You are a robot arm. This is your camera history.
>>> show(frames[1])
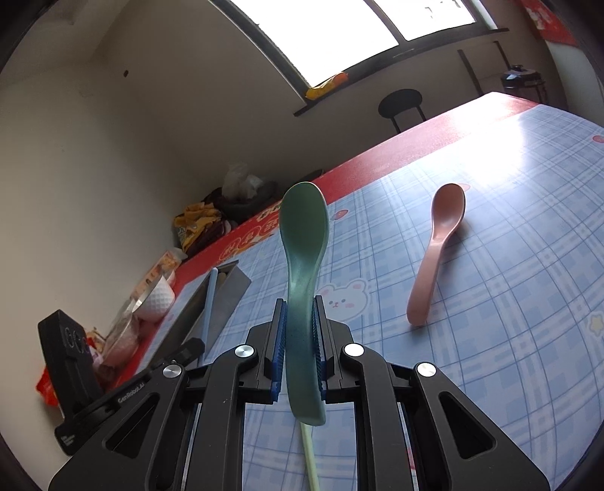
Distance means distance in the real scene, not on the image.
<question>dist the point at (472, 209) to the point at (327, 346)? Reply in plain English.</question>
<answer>approx 20.1 cm</answer>
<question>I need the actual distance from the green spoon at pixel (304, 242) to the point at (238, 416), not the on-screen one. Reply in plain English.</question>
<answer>I'd say 11.0 cm.</answer>
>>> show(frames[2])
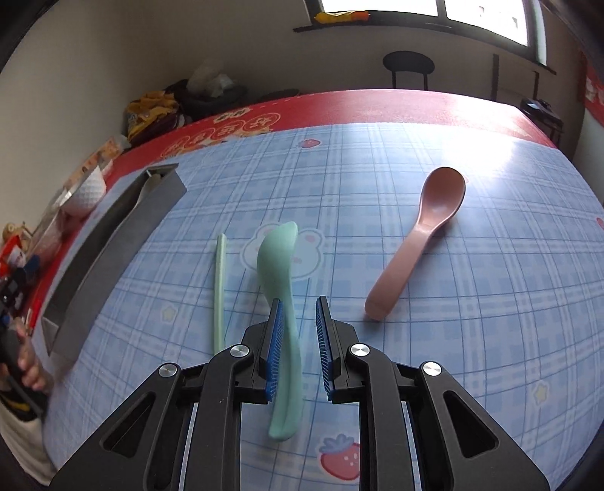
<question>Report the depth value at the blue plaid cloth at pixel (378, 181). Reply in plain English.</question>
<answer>The depth is 20.5 cm.</answer>
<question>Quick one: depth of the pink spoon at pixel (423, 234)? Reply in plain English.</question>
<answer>It's roughly 13.6 cm from the lens.</answer>
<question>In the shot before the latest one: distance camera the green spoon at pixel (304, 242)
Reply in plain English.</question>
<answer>It's roughly 14.8 cm from the lens.</answer>
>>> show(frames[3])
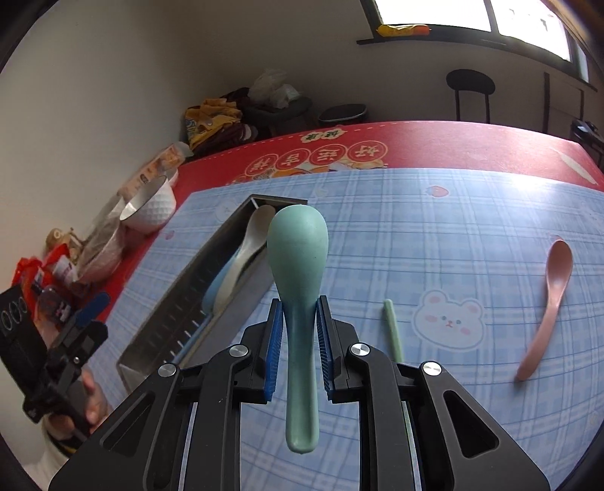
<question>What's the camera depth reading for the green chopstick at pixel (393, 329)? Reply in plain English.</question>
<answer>About 16.9 cm from the camera.</answer>
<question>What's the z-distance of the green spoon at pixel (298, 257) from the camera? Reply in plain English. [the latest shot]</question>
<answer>Somewhere near 12.1 cm.</answer>
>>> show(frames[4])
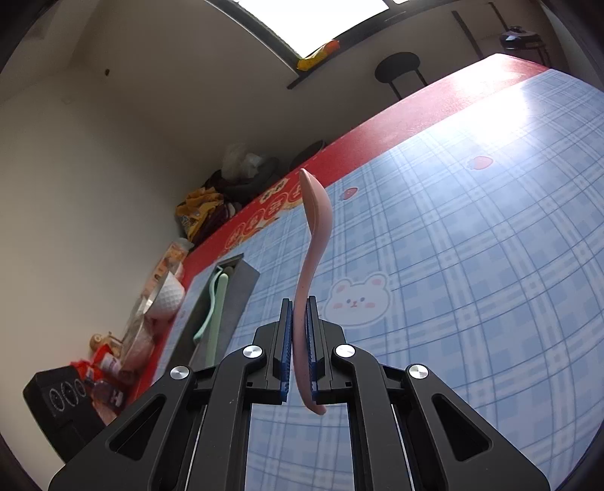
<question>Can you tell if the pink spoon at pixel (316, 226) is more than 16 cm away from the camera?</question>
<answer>No</answer>
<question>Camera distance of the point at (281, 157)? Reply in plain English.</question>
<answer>125.4 cm, roughly.</answer>
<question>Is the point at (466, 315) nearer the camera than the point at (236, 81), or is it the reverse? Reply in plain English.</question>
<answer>Closer: the point at (466, 315)</answer>
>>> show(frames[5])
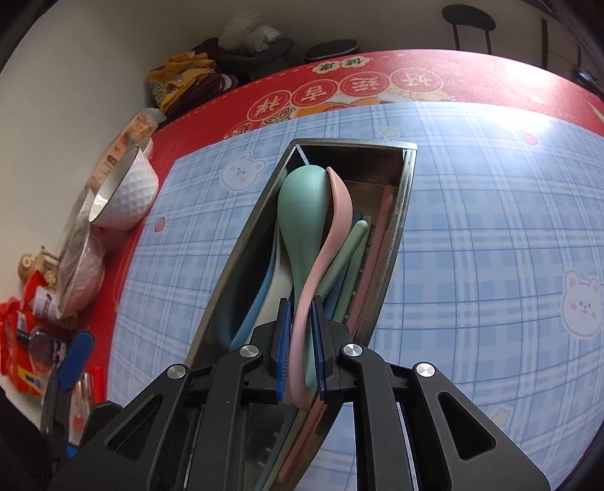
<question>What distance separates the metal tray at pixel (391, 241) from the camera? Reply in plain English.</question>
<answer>Looks like 10.8 cm.</answer>
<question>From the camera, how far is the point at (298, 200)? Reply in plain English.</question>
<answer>The depth is 13.7 cm.</answer>
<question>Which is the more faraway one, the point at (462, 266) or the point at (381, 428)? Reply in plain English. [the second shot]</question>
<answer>The point at (462, 266), it's more distant.</answer>
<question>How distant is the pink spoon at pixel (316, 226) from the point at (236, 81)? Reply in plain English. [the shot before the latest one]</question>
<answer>approx 126.9 cm</answer>
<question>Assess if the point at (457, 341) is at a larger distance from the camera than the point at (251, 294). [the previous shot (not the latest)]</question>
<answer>No</answer>
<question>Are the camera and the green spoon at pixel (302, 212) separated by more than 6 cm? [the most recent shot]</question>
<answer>Yes</answer>
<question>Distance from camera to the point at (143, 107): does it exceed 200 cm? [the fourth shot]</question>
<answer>No</answer>
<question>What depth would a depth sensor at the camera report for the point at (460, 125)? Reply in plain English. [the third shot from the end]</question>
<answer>33.9 cm, roughly.</answer>
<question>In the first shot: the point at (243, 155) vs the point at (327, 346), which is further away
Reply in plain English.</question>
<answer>The point at (243, 155) is further.</answer>
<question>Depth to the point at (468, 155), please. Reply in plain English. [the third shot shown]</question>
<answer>It's 27.5 cm away.</answer>
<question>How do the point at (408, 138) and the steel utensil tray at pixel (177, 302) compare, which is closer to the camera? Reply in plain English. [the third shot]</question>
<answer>The steel utensil tray at pixel (177, 302) is nearer the lens.</answer>
